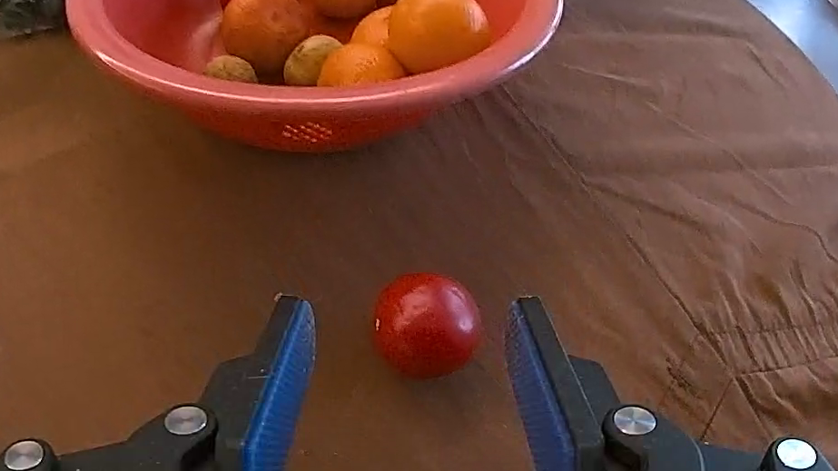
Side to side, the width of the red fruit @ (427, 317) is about 0.030 meters.
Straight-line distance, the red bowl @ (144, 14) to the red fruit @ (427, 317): 0.168 meters.
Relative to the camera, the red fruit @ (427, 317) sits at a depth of 0.147 meters.
